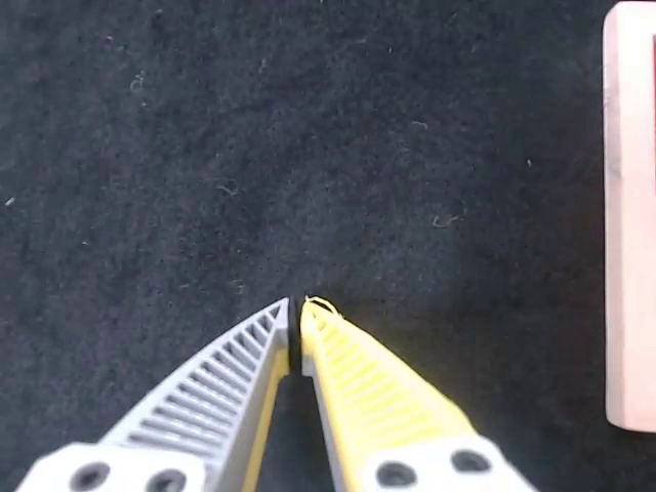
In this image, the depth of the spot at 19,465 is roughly 5.5 inches.
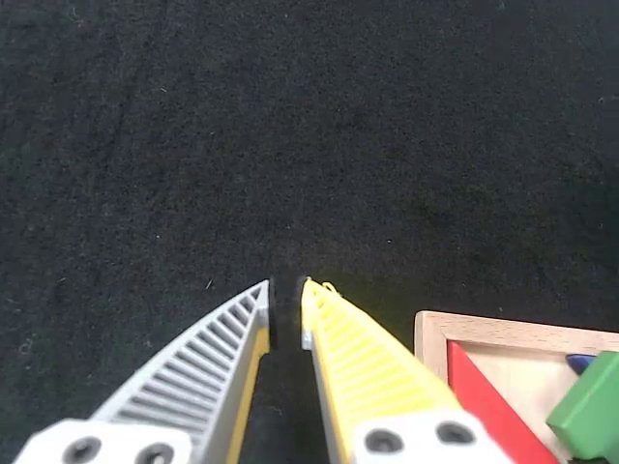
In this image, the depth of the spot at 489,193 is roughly 8.2 inches.
